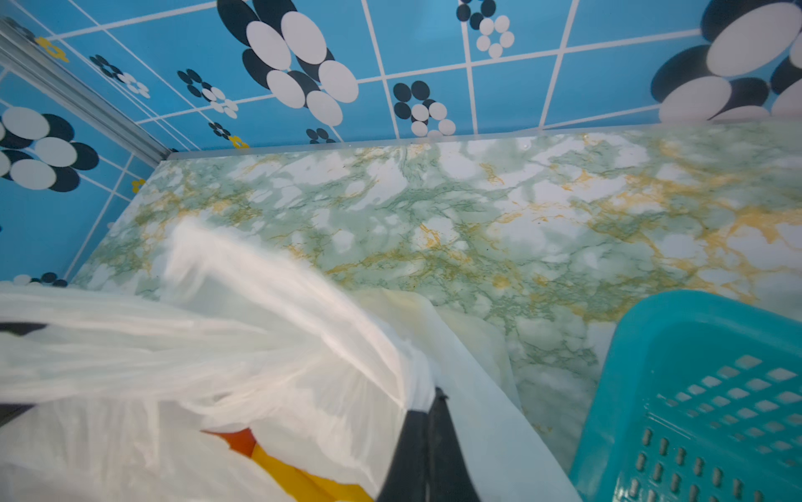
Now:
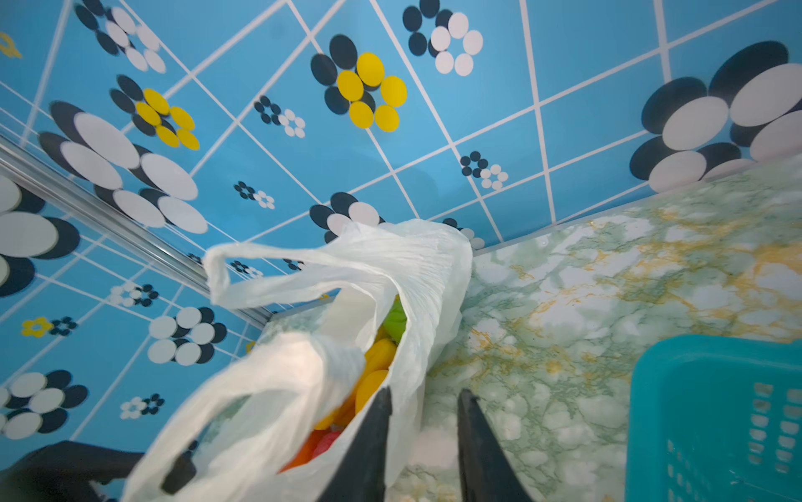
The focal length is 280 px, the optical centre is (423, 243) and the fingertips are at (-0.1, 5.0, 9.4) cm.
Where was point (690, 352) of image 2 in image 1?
[699, 312]
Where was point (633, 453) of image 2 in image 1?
[602, 399]
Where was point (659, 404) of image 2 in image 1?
[643, 361]
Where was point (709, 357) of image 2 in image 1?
[717, 322]
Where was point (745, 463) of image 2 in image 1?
[661, 403]
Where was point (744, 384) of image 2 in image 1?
[729, 353]
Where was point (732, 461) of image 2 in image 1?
[652, 400]
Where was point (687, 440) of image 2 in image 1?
[642, 388]
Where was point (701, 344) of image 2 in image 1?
[712, 306]
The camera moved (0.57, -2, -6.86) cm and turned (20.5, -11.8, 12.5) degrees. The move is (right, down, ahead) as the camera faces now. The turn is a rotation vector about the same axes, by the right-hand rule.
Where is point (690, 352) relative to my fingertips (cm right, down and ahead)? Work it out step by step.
Same point in image 1: (699, 312)
Lens distortion: small
Without the rotation = (699, 312) rotated by (-20.5, 11.8, -12.5) degrees = (935, 371)
Disparity in x = 935 − 690 = 245 px
Pixels from centre = 935 − 423 = 512 px
Depth = (focal length × move right − pixels from centre × move ahead) ÷ disparity = (280 × 0.57 − 512 × (-6.86)) ÷ 245 = (159.6 − (-3512.32)) ÷ 245 = 3671.92 ÷ 245 = 15.0 cm
Right of the camera ≈ 14.3 cm
Down from the camera ≈ 5.6 cm
Offset = (right, down, depth) − fingertips = (14.3, 5.6, 15.0) − (-0.1, 5.0, 9.4) = (14.4, 0.6, 5.6) cm
Is that point where the fingertips would close? no
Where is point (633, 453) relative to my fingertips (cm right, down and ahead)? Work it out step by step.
Same point in image 1: (602, 399)
Lens distortion: small
Without the rotation = (602, 399) rotated by (-20.5, 11.8, -12.5) degrees = (857, 553)
Disparity in x = 857 − 633 = 224 px
Pixels from centre = 857 − 423 = 434 px
Depth = (focal length × move right − pixels from centre × move ahead) ÷ disparity = (280 × 0.57 − 434 × (-6.86)) ÷ 224 = (159.6 − (-2977.24)) ÷ 224 = 3136.84 ÷ 224 = 14.0 cm
Right of the camera ≈ 10.5 cm
Down from the camera ≈ 9.9 cm
Offset = (right, down, depth) − fingertips = (10.5, 9.9, 14.0) − (-0.1, 5.0, 9.4) = (10.6, 4.9, 4.6) cm
Is that point where the fingertips would close? no
